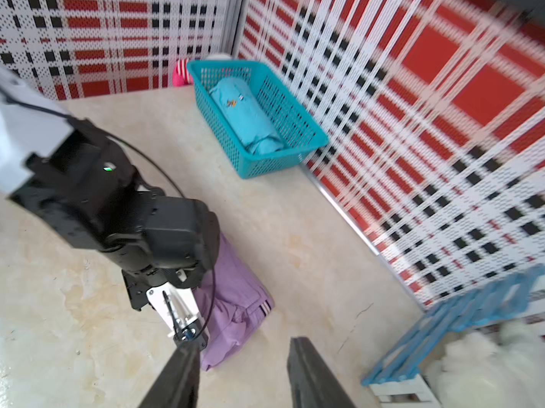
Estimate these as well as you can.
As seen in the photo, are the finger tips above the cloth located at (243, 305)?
No.
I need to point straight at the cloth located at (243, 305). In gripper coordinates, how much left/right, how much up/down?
Right: 0.1 inches / down: 9.9 inches.
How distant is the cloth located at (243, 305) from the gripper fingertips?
14.9 inches.
